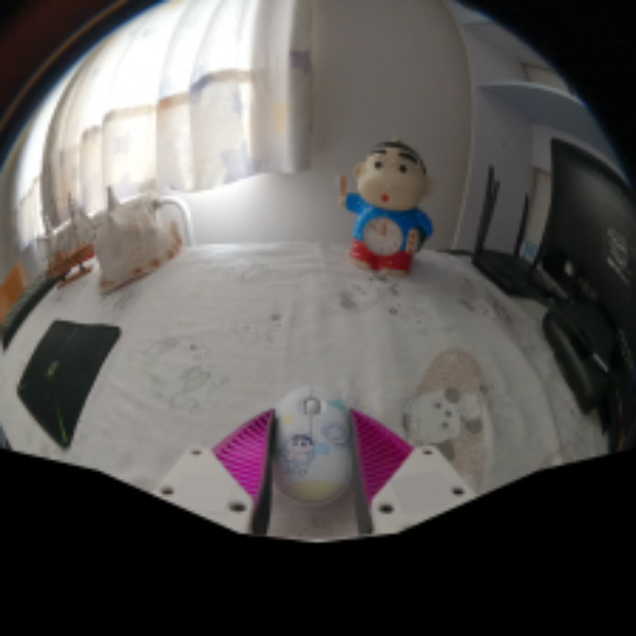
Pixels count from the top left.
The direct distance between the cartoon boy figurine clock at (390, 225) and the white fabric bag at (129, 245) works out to 45.3 cm.
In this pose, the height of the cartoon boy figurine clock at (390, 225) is 20.4 cm.
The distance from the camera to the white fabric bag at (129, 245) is 33.6 cm.
